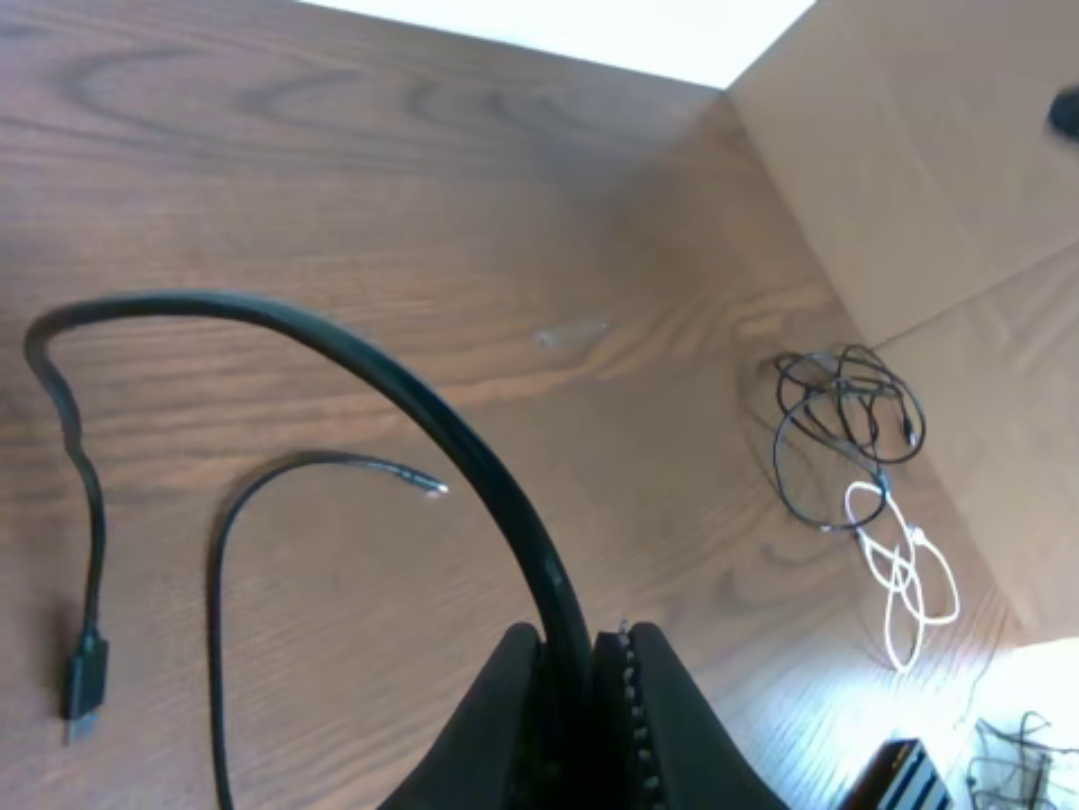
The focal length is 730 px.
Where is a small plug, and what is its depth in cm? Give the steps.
Location: (93, 651)
Edge pixels: (79, 737), (89, 632)
Span in pixels = √((89 − 79)² + (737 − 632)²) = 105 px
True span ≈ 4.1 cm
Distance = focal length × true span ÷ span in pixels = 730 × 4.1 ÷ 105 = 28.5 cm
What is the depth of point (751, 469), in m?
0.67
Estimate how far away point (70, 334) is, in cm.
35.5
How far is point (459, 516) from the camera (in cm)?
45.2
